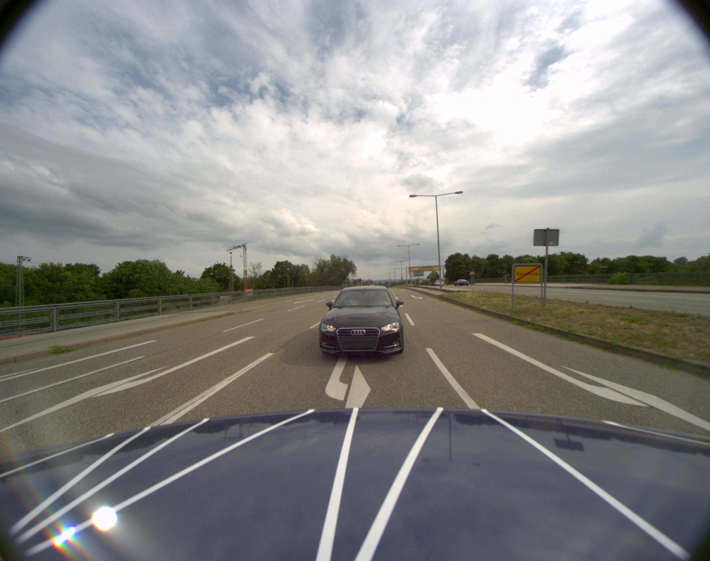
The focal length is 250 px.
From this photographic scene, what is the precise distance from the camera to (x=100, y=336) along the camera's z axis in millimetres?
9032

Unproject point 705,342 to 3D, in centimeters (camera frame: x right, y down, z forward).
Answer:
(674, 114, 481)

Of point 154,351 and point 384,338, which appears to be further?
point 154,351

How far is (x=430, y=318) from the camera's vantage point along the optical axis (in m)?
10.2

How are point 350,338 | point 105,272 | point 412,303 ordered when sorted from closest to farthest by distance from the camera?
point 350,338 → point 412,303 → point 105,272

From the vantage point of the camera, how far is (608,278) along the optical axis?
25501mm

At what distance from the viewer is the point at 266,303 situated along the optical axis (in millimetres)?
21037

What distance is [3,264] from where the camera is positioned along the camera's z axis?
64614 millimetres

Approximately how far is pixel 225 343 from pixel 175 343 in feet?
6.25

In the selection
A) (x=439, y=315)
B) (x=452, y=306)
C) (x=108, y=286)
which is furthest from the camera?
(x=108, y=286)

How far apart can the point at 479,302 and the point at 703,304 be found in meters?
8.39

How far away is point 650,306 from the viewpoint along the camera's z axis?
10140 mm

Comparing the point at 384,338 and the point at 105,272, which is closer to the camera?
the point at 384,338

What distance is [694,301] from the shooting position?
11.7 metres

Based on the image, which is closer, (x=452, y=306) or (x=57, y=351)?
(x=57, y=351)

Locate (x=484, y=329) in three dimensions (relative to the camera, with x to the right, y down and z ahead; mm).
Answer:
(4056, 1468, 7865)

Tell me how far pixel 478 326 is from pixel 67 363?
1163 cm

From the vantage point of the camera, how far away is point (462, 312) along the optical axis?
1184cm

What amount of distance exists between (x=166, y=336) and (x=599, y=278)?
37.4 meters

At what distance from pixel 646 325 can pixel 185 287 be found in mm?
81472

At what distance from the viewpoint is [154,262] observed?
69.0 m

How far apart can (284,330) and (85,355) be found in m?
5.47

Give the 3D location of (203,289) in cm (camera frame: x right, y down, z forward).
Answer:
(-4295, 163, 7005)
